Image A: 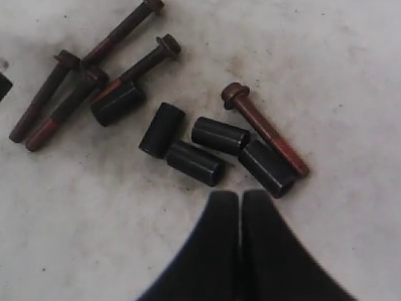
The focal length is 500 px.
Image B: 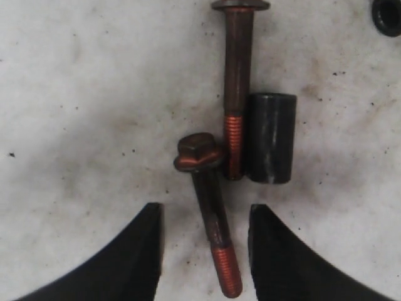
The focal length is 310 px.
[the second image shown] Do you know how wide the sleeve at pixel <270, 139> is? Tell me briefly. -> It's about 1.8 centimetres across.
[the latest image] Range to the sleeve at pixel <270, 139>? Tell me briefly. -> The sleeve at pixel <270, 139> sits about 11.5 centimetres away.
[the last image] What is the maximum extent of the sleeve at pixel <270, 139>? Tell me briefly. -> I'd say 3.4 centimetres.
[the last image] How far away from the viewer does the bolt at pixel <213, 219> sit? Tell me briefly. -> Looks like 12.5 centimetres.
